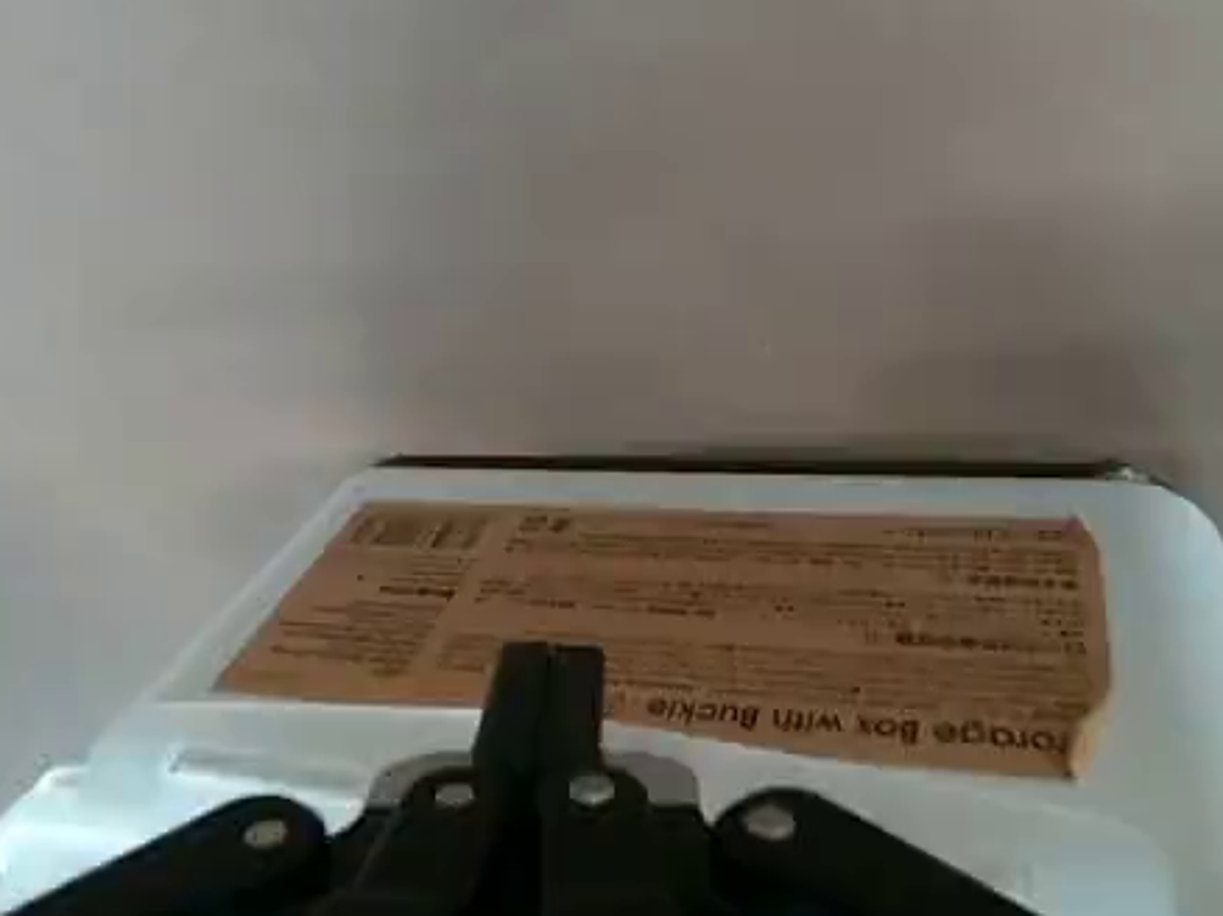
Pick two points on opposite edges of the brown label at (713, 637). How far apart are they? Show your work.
Real size ≈ 15.2 cm
Opposite edges: (262, 624), (1108, 649)
Size in pixels = √((1108 - 262)² + (649 - 624)²) = 846 px
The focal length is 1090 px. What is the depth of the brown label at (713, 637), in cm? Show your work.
Depth = focal length × real size / size in pixels = 1090 × 15.2 / 846 = 19.6 cm
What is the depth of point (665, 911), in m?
0.082
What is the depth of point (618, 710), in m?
0.174
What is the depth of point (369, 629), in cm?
20.3
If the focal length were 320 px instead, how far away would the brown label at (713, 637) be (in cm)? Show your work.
Depth = focal length × real size / size in pixels = 320 × 15.2 / 846 = 5.7 cm
